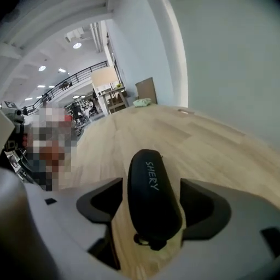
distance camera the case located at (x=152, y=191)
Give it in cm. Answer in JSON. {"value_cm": 8.6}
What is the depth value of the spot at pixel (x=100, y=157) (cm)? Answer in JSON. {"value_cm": 28.9}
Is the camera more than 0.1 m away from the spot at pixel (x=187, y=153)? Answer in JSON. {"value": true}
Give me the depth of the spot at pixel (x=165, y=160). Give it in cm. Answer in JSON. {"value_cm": 19.6}
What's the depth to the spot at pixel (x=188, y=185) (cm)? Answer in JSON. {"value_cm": 7.6}
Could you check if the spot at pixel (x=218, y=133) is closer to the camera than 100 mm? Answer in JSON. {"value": false}
